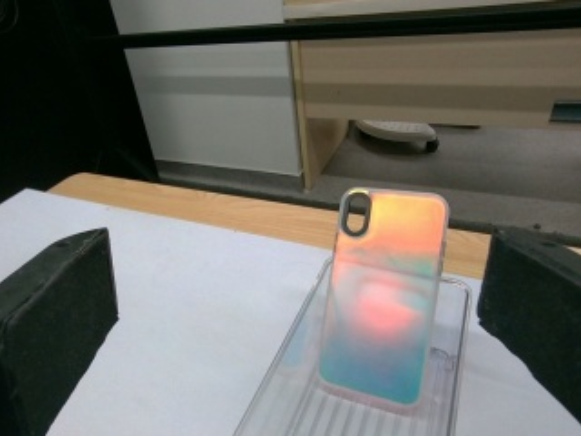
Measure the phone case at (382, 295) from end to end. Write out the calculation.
Real span ≈ 14.7 cm
Opposite edges: (367, 401), (397, 191)
Span in pixels = √((397 - 367)² + (401 - 191)²) = 212 px
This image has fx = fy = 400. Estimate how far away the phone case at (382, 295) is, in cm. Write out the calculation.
Distance = focal length · real span / span in pixels = 400 · 14.7 / 212 = 27.7 cm
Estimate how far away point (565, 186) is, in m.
1.470
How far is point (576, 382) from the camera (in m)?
0.069
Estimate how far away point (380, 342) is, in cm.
26.7
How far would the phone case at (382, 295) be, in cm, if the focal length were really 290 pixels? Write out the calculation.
Distance = focal length · real span / span in pixels = 290 · 14.7 / 212 = 20.1 cm
